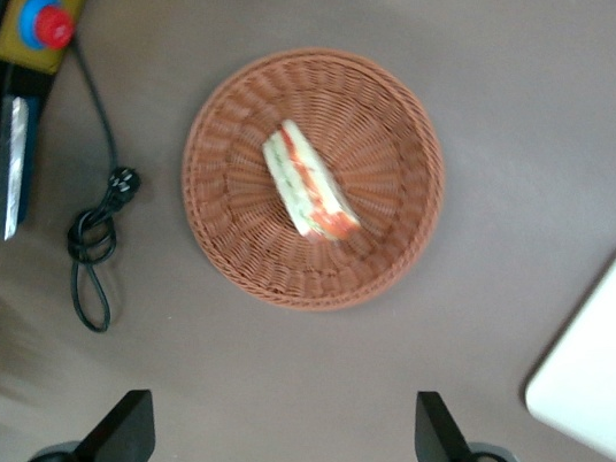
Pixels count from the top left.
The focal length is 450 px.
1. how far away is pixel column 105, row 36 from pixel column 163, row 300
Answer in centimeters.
33.3 centimeters
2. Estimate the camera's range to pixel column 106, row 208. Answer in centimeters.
56.7 centimeters
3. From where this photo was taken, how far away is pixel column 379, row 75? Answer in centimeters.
48.0 centimeters
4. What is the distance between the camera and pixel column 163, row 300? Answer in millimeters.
598 millimeters
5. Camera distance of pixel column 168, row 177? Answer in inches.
22.5 inches
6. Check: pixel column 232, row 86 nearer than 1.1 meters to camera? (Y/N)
Y
